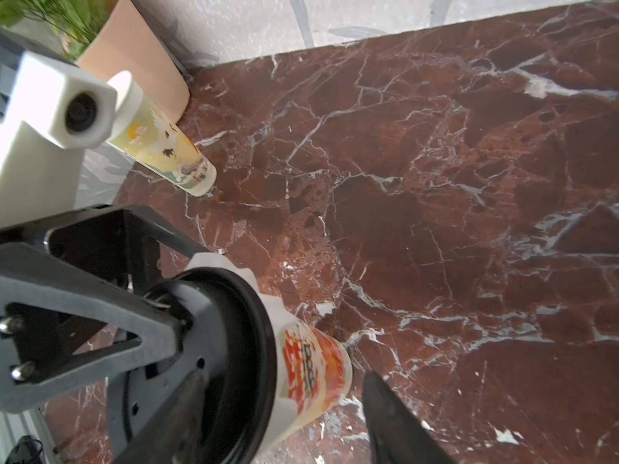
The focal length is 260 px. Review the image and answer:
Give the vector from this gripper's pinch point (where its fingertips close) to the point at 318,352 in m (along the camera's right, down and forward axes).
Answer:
(0.015, 0.016, 0.064)

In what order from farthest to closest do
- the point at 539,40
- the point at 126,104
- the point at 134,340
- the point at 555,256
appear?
the point at 539,40 > the point at 126,104 > the point at 555,256 > the point at 134,340

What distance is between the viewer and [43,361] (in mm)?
101

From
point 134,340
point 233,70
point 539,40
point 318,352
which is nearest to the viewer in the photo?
point 134,340

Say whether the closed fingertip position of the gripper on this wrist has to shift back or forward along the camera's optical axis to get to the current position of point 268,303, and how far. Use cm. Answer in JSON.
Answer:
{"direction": "forward", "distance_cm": 2.8}

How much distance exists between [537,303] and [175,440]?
262mm

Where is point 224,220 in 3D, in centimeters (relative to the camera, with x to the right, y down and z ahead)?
(-13.1, -1.6, 38.4)

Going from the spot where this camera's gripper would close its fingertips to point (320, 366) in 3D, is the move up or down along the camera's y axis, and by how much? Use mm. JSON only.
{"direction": "down", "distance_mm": 23}

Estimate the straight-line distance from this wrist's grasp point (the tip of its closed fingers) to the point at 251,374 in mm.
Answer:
14

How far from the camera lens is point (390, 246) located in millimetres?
279

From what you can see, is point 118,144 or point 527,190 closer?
point 527,190

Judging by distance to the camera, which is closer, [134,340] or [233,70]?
[134,340]

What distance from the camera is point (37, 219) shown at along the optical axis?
12.2 centimetres

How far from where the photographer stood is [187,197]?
0.44 meters

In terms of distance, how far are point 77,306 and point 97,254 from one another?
0.06 metres

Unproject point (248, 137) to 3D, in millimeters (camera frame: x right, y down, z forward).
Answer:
(-106, -149, 434)

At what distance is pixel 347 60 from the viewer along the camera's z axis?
0.41 m

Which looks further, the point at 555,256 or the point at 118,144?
the point at 118,144

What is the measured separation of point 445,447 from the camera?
0.683ft

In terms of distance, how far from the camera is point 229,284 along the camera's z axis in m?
0.12

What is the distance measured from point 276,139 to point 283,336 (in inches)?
13.41

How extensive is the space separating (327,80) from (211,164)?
0.730ft

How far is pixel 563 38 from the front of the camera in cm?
29.5

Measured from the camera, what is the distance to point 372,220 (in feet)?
0.97

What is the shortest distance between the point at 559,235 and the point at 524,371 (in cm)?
10.5

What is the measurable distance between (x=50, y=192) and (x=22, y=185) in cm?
1.5

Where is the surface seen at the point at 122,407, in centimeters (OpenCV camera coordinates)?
(-8.3, 7.2, 10.6)
